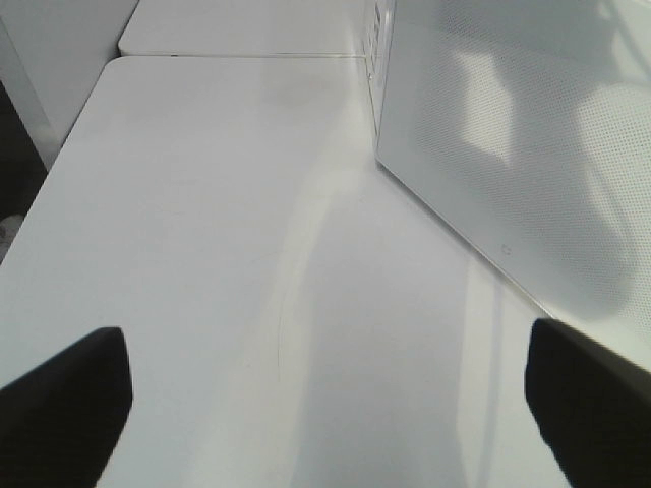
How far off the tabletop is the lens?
~36.7 centimetres

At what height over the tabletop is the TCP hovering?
~25.8 centimetres

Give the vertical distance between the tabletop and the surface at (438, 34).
~17.1 centimetres

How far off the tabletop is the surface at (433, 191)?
~2.5 centimetres

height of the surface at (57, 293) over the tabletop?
~0.0 centimetres

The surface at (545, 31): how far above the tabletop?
~21.4 centimetres

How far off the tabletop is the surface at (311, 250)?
~0.0 centimetres

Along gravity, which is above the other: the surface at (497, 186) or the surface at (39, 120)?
The surface at (497, 186)

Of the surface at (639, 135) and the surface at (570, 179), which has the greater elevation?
The surface at (639, 135)

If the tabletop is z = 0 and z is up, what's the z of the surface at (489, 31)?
~19.6 centimetres

